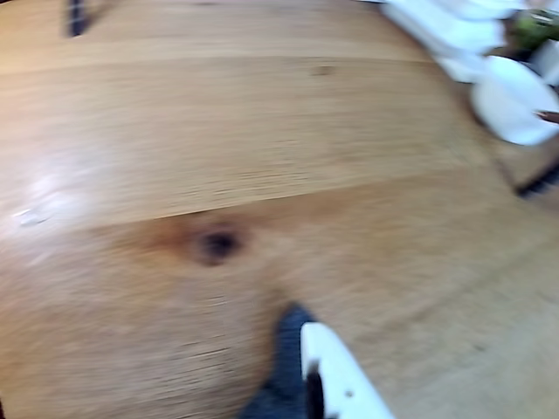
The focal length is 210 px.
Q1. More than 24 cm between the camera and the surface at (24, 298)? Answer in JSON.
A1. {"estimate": false}

